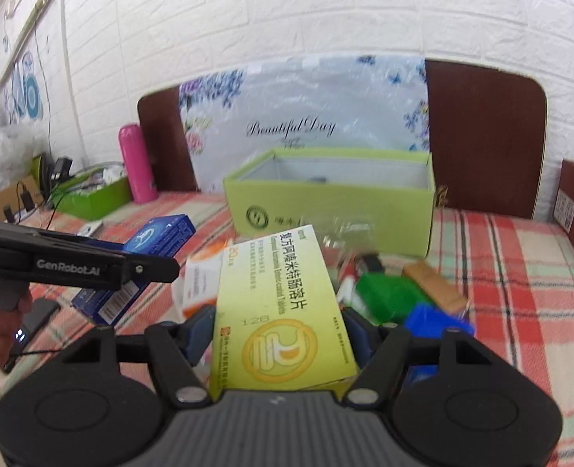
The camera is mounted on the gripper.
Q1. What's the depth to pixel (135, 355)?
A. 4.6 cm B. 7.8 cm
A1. B. 7.8 cm

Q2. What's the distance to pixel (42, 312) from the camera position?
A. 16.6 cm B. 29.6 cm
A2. B. 29.6 cm

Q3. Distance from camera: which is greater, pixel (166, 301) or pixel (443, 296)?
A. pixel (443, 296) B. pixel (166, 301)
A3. B. pixel (166, 301)

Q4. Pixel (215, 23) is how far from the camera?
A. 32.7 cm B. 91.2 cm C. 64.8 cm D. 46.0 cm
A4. D. 46.0 cm

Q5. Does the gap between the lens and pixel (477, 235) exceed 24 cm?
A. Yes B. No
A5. A. Yes

